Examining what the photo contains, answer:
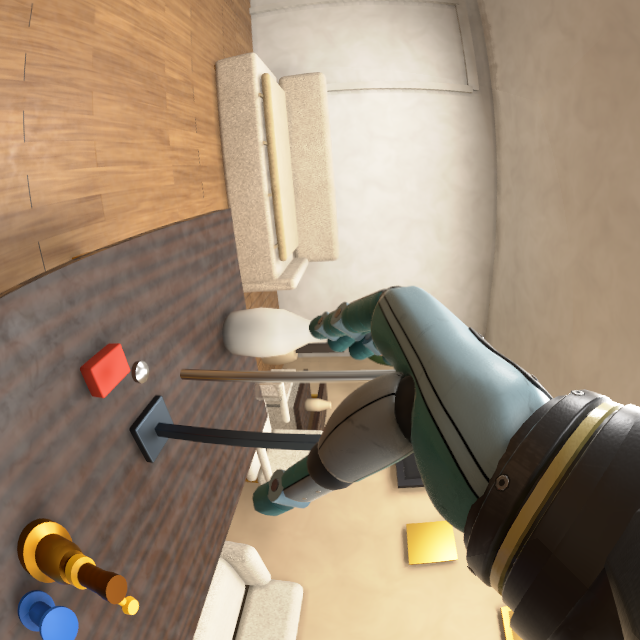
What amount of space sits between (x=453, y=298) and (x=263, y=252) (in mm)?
2932

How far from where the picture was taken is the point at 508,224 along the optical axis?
3559mm

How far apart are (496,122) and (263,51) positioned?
10.784ft

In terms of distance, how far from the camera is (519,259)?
336.5cm

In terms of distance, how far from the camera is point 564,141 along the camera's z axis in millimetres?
2026

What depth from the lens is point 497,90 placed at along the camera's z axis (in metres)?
3.01

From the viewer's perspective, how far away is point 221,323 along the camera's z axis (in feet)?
3.37

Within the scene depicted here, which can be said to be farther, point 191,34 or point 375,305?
point 191,34

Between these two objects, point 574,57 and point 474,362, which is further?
point 574,57

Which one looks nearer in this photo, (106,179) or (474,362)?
(474,362)

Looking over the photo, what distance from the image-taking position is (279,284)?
10.174 ft

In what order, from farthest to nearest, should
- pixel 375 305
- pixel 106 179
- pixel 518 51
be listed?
pixel 518 51 > pixel 106 179 > pixel 375 305

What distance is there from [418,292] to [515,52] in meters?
4.31

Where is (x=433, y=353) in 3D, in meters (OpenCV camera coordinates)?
(0.034, 0.010, 0.093)

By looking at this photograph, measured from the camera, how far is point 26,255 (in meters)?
0.85

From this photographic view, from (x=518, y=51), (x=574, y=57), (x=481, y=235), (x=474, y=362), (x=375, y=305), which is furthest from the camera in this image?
(x=481, y=235)

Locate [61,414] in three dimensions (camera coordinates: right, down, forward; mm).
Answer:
(-402, 147, 373)

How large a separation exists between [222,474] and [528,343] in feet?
11.79

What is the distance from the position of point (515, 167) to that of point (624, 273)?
2.14 m

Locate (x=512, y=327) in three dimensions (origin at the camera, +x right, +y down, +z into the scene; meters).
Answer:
(2.493, 0.097, 3.666)

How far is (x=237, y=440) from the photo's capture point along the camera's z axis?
567 millimetres

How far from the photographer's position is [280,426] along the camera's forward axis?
112.46 inches

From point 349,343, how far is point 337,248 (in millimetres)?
3714
